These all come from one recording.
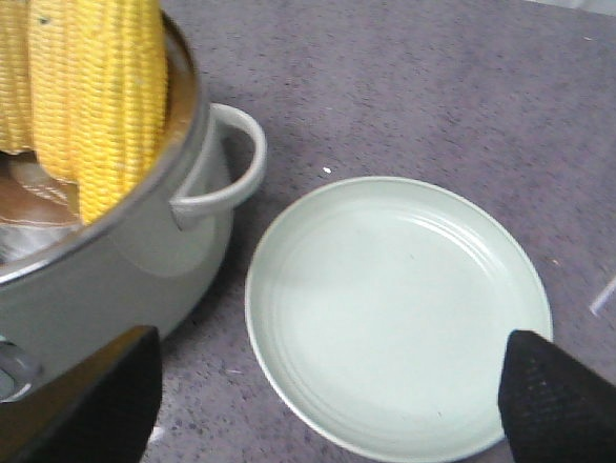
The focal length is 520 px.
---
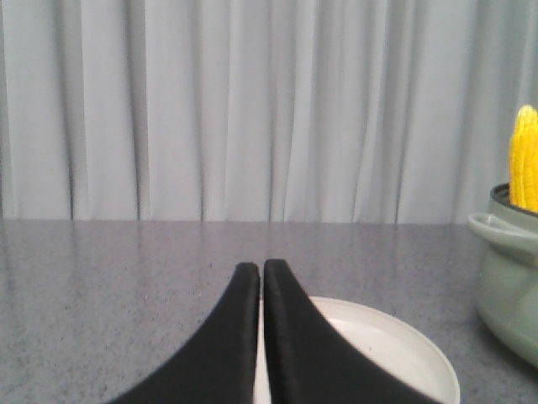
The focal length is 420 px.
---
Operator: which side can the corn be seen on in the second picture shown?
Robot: right
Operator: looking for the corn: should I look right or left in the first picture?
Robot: left
